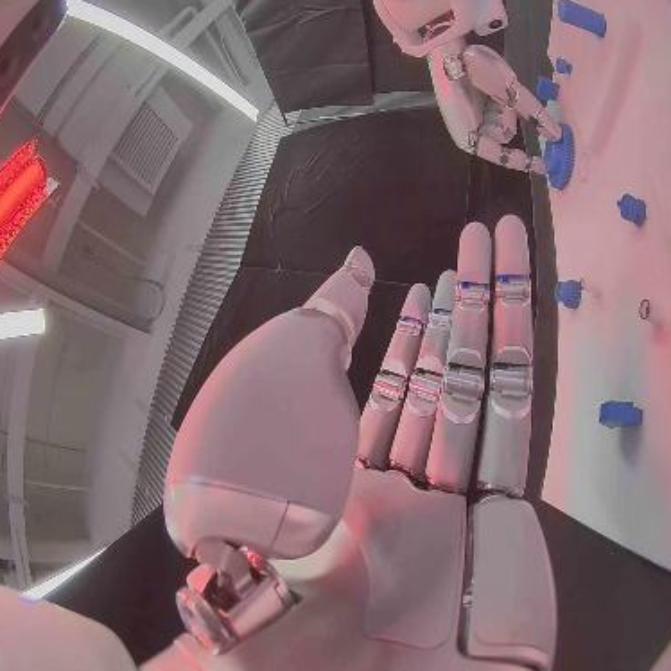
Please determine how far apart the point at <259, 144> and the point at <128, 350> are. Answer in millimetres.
1555
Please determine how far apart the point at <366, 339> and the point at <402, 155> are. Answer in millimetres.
672
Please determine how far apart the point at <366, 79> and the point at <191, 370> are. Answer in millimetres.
1562
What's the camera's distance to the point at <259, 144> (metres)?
1.58
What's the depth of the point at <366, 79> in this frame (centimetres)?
100
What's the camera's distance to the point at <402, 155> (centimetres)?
91
